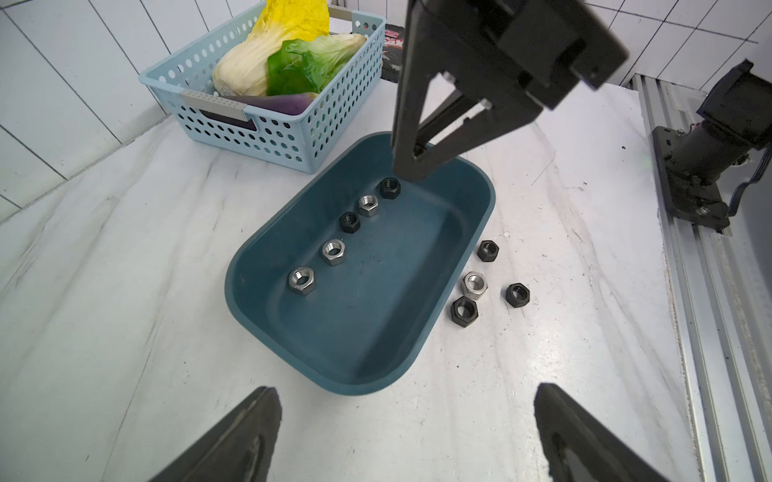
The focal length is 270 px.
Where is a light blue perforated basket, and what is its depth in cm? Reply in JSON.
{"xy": [290, 141], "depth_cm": 31.1}
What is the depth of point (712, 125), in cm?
35.0
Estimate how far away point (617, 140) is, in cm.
43.9
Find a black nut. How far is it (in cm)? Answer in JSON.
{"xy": [465, 313], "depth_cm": 26.6}
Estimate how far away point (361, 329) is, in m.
0.249
